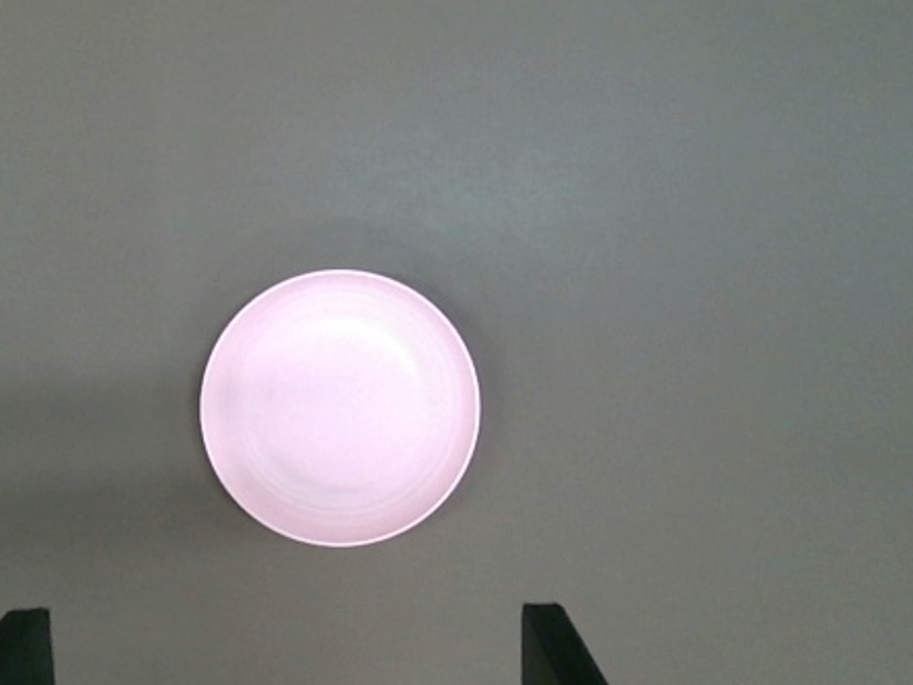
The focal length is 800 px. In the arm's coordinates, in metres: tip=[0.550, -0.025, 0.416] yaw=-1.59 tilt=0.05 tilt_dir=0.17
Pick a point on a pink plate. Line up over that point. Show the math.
Pink plate: at (342, 400)
Where the gripper would land: (326, 377)
Gap right in the image ≈ 0.011 m
Gap up in the image ≈ -0.017 m
Image right, in the arm's axes = (cos(yaw), sin(yaw)) = (cos(-1.59), sin(-1.59)) = (-0.019, -1.000)
Image up, in the arm's axes = (-sin(yaw), cos(yaw)) = (1.000, -0.019)
Move = gap right * image right + gap up * image up = 0.011 * (-0.019, -1.000) + (-0.017) * (1.000, -0.019) = (-0.017, -0.011) m
Target = tip + move = (0.550, -0.025) + (-0.017, -0.011) = (0.533, -0.036) m
Length of the move = sqrt((-0.017)^2 + (-0.011)^2) = 0.02025 m
Lined up before moving (within 0.02 m)? 0.02025 >= 0.02, so no
